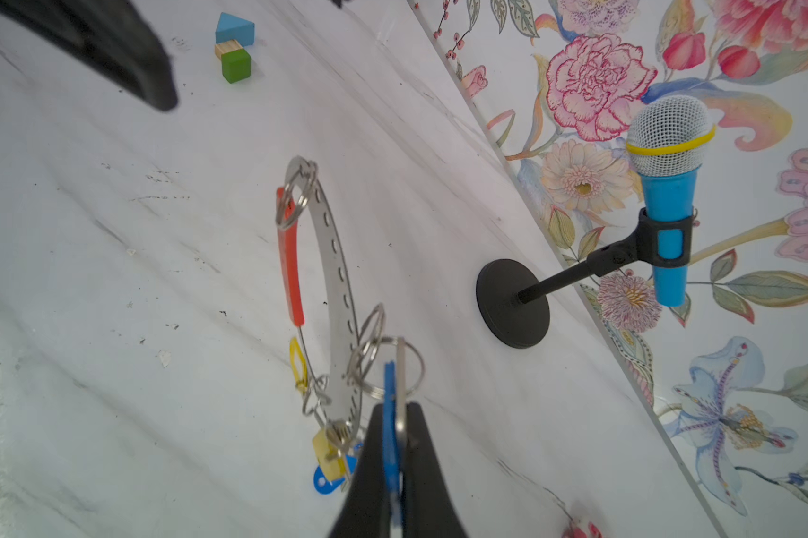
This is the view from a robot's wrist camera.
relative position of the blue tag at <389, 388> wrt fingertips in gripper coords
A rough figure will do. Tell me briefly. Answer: I'd say 0 cm to the left, 2 cm up and 1 cm back.
